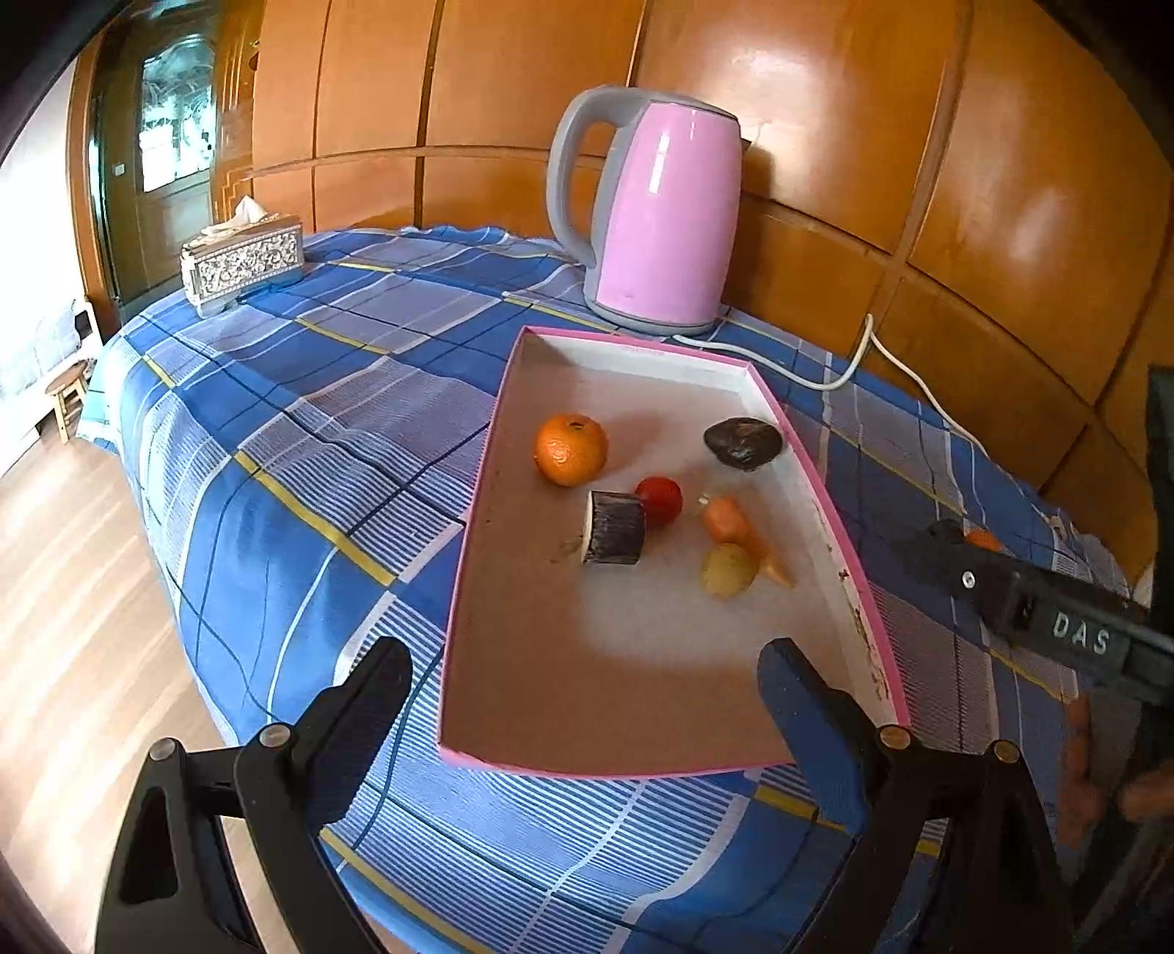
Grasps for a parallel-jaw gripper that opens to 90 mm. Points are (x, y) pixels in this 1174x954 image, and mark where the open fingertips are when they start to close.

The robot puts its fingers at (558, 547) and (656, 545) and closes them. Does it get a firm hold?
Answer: Yes

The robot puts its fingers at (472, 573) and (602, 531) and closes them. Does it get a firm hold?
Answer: No

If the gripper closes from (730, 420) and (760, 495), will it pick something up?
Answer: Yes

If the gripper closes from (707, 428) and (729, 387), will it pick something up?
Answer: No

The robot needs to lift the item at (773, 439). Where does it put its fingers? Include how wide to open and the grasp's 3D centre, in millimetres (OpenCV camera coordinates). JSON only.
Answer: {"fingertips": [[700, 423], [772, 490]], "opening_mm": 70, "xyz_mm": [98, -36, 279]}

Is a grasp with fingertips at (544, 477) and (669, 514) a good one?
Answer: No

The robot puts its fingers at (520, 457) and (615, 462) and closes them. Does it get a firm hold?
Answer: Yes

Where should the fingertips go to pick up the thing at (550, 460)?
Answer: [[522, 486], [613, 455]]

